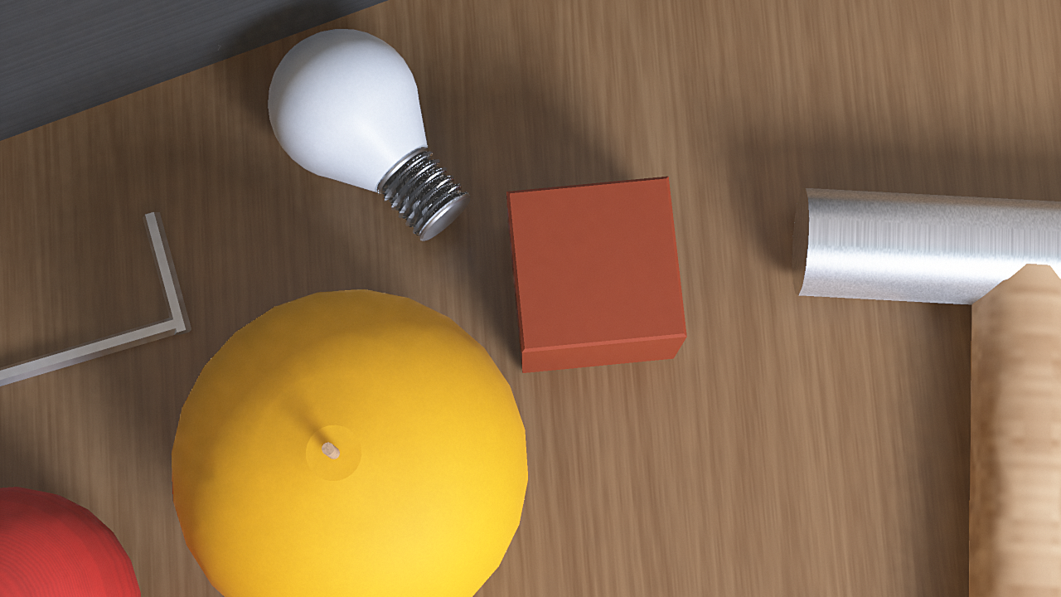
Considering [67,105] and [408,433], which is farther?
[67,105]

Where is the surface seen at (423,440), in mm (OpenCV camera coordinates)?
(-22, 30, 358)

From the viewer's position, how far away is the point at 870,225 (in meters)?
0.412

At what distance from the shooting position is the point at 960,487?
0.428 meters

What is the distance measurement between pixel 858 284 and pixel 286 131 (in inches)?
5.62

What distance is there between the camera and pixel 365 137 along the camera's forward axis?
41.0 centimetres

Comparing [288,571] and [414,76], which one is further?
[414,76]

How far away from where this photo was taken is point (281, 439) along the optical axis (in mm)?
356

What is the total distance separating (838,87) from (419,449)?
0.160 m

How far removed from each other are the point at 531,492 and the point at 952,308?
0.116 m

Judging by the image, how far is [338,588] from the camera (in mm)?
359

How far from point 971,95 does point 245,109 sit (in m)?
0.187

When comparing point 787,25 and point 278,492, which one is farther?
point 787,25

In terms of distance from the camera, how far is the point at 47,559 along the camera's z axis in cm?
37.5

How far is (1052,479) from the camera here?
403 mm

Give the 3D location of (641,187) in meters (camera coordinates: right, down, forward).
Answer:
(0.026, -0.026, 0.401)

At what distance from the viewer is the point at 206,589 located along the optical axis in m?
0.423
